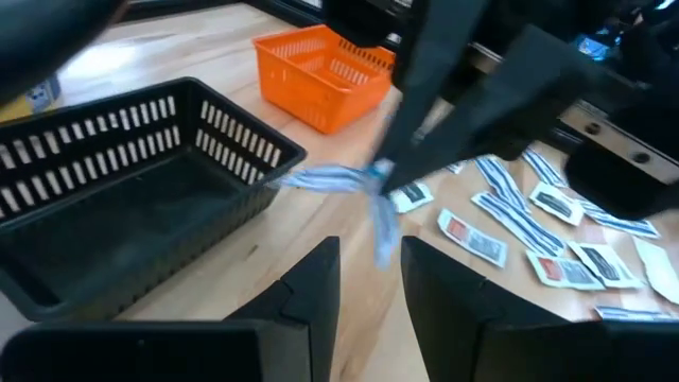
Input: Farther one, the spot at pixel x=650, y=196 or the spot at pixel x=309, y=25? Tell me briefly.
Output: The farther one is the spot at pixel x=309, y=25.
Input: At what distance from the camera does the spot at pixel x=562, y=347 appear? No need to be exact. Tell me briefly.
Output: I'd say 4 cm.
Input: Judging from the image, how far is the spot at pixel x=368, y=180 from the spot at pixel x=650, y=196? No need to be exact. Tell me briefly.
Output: Best guess: 11 cm.
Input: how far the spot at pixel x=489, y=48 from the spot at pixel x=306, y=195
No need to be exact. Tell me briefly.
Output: Straight line: 18 cm.
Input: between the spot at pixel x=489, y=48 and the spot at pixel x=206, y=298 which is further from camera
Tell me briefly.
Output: I'd go with the spot at pixel x=206, y=298.
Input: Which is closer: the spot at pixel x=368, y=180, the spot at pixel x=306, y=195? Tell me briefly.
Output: Closer: the spot at pixel x=368, y=180
